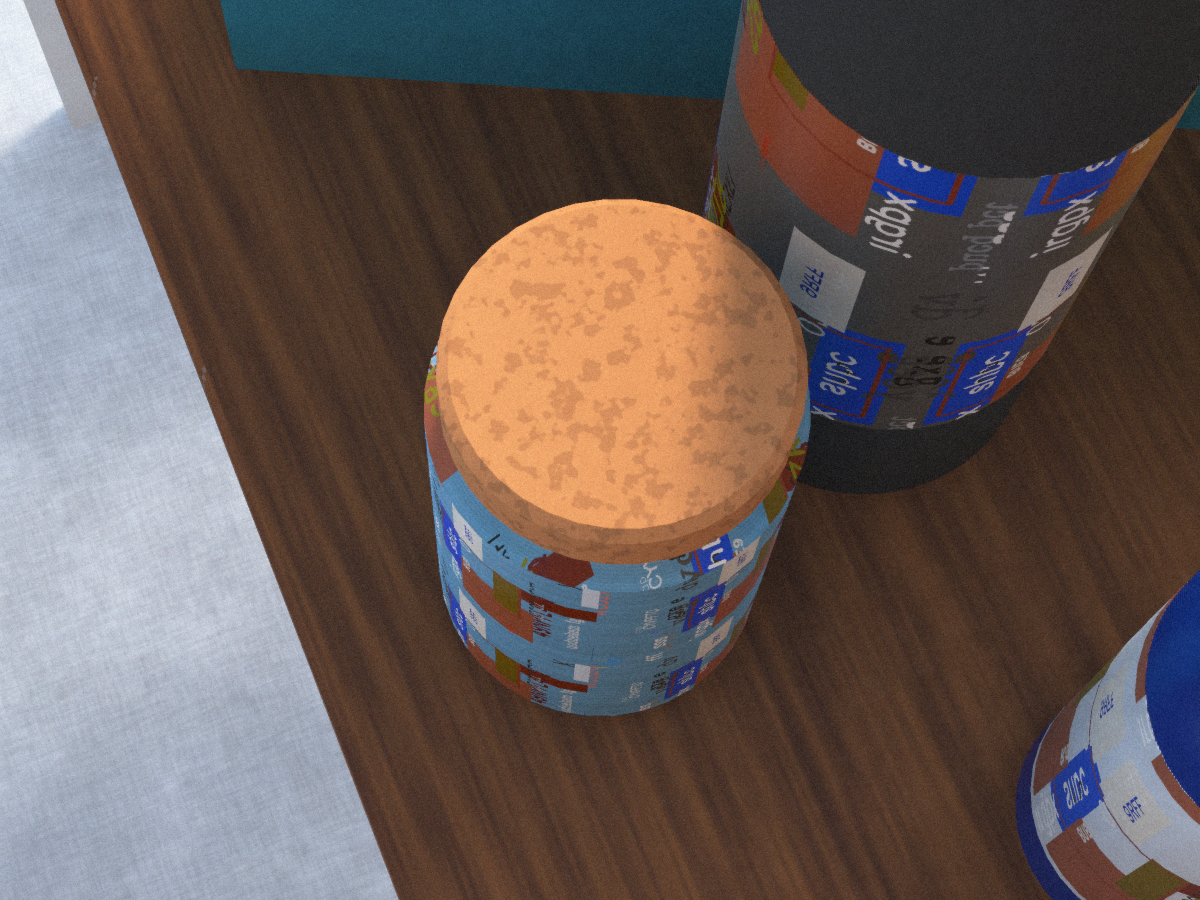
Euclidean point <229, 116>–the jar at <612, 451> (millimetres): 188
Euclidean point <274, 54>–point <976, 406> (millimetres): 181
Euclidean point <1095, 822>–point <469, 283> (millimetres): 151
Euclidean point <539, 664>–point <454, 279> (millimetres): 107
the jar at <612, 451> z distance from camera (millimetres): 364
point <976, 406> range from camera (millimetres): 447
camera proximity point <539, 664> vs point <454, 279>: point <539, 664>
camera range to point <274, 54> (millimetres): 509
